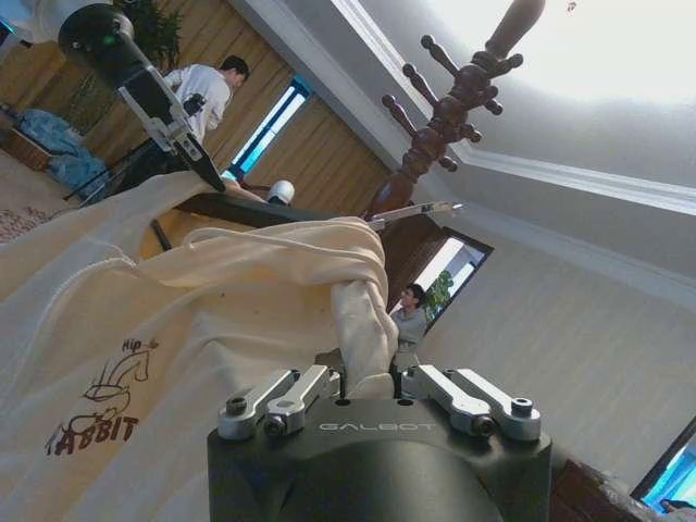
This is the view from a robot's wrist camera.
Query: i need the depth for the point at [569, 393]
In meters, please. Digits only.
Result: 3.43
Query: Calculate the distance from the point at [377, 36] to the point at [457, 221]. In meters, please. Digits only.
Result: 2.63
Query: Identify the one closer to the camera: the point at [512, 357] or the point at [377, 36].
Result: point at [377, 36]
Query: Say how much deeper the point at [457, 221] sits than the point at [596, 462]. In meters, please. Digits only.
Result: 2.33
